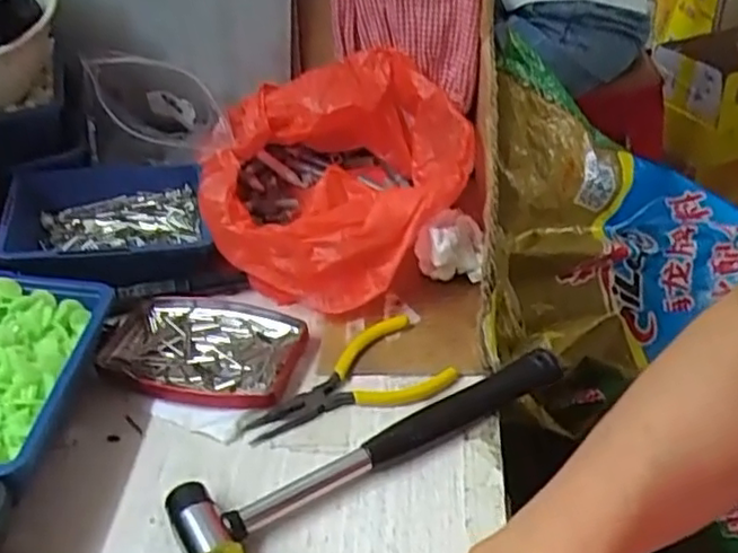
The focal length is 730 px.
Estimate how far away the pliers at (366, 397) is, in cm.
44.0
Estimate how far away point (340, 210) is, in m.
0.48
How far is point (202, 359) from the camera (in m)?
0.46
